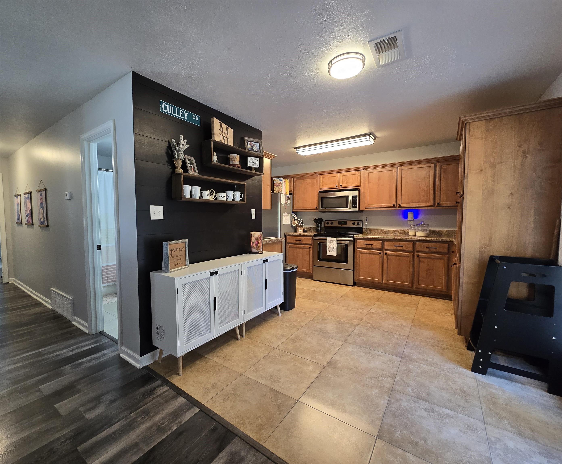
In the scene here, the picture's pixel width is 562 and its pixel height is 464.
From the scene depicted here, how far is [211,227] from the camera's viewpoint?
9.00 feet

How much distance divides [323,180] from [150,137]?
12.2 feet

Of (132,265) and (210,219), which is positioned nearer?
(132,265)

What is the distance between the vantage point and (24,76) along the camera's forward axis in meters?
2.05

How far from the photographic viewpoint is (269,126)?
10.9ft

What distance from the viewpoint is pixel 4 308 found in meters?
3.46

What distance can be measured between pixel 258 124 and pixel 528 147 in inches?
112

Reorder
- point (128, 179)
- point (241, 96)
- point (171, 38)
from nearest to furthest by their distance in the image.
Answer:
1. point (171, 38)
2. point (128, 179)
3. point (241, 96)

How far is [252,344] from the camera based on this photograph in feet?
8.24

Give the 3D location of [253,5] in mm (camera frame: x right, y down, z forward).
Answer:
(-160, -1318, 1402)

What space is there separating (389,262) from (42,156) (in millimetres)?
5602

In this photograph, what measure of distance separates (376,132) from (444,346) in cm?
288

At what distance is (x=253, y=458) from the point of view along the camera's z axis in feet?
4.34

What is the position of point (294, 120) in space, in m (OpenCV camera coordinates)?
(0.17, -1.44, 3.13)

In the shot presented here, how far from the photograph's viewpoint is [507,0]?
137cm

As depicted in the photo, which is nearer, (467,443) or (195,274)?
(467,443)

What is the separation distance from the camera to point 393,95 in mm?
2479

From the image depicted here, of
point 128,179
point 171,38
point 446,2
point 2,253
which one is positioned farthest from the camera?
point 2,253

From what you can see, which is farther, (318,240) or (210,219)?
(318,240)

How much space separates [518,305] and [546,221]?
789 mm

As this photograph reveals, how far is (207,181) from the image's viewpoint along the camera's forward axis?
8.57 feet

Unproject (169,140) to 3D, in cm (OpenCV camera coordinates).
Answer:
(-106, -86, 228)

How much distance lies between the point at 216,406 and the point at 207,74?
8.57 ft
